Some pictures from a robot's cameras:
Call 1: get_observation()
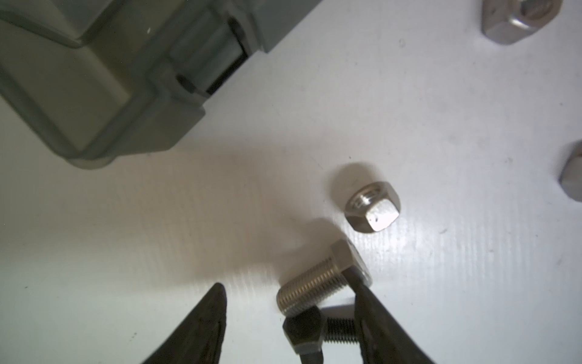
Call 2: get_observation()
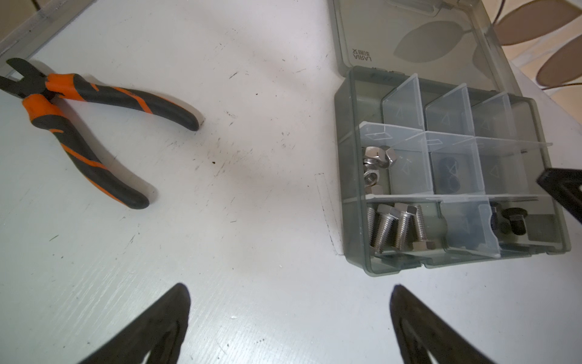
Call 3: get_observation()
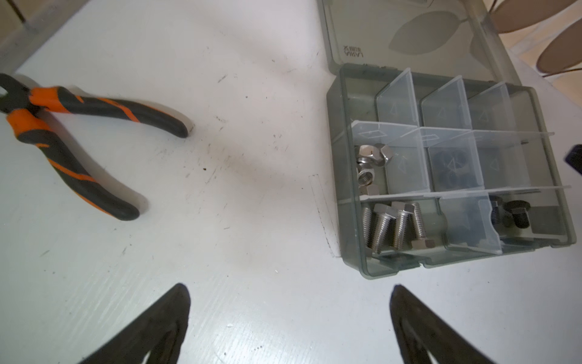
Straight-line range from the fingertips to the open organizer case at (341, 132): 16.0 cm.
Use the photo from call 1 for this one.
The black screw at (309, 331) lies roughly 2.8 cm from the fingertips.
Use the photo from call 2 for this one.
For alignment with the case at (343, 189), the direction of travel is right.
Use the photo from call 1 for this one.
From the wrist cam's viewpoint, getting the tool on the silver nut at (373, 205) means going up.
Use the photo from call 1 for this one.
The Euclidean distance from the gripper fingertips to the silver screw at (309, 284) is 2.0 cm.
